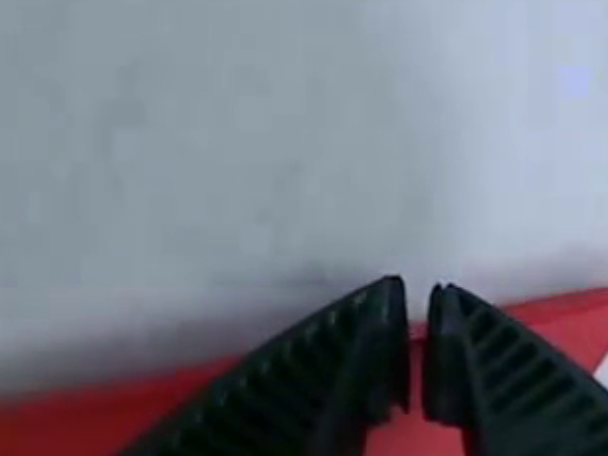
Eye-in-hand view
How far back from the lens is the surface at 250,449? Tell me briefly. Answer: Somewhere near 9.6 cm.
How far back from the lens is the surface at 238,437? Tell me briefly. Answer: Somewhere near 9.7 cm.
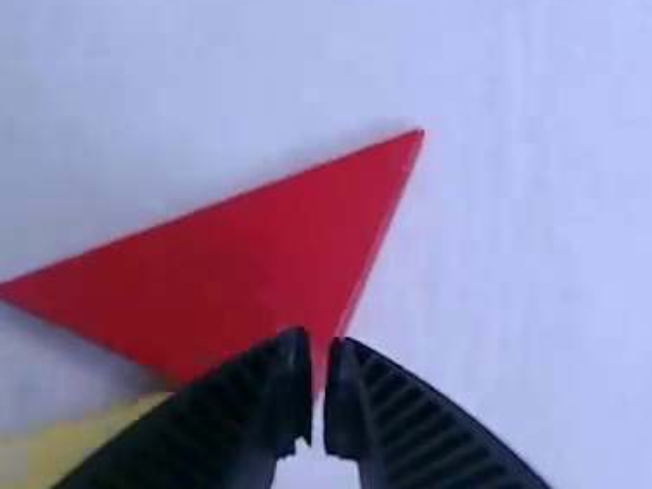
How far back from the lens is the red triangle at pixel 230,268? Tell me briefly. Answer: Somewhere near 17.3 cm.
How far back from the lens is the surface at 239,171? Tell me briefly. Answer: Somewhere near 18.2 cm.
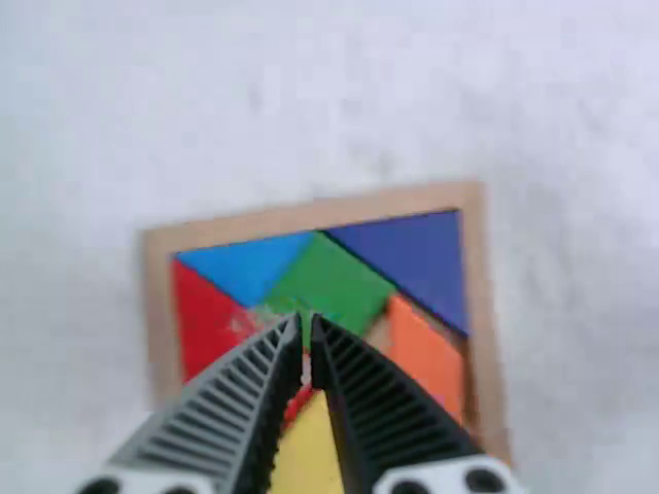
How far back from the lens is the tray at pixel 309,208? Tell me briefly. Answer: Somewhere near 16.2 cm.
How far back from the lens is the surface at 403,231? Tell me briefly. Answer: Somewhere near 16.6 cm.
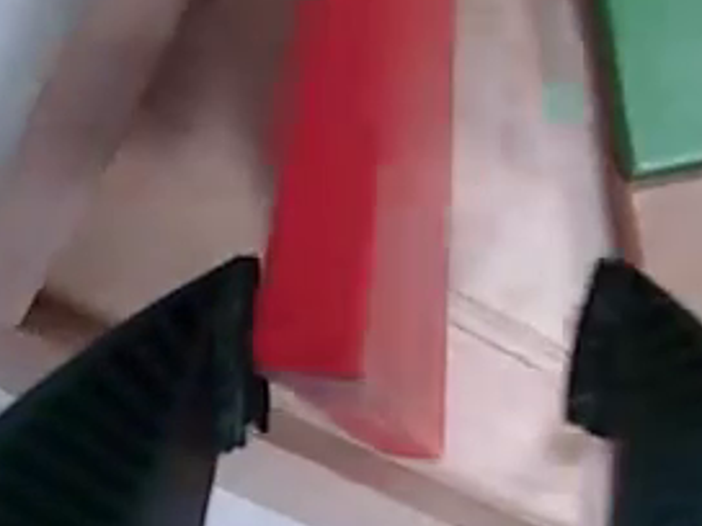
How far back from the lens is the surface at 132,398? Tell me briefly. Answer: Somewhere near 10.9 cm.
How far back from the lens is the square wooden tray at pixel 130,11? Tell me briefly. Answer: Somewhere near 12.3 cm.
